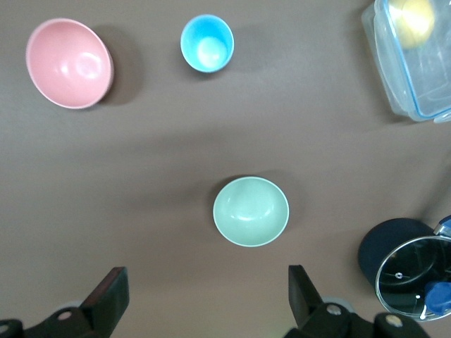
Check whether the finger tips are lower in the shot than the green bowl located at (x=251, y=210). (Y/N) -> Y.
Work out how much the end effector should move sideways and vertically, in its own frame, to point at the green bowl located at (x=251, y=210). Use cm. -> 6.1 cm to the right, 6.2 cm down.
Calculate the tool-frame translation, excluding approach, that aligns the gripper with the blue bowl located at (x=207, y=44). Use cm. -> 1.9 cm to the left, 23.7 cm up.
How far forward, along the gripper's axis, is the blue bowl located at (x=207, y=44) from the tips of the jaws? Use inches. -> 12.8 in.
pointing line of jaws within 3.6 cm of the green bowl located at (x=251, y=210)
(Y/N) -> N.
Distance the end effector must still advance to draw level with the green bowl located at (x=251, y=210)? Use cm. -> 36.4 cm.
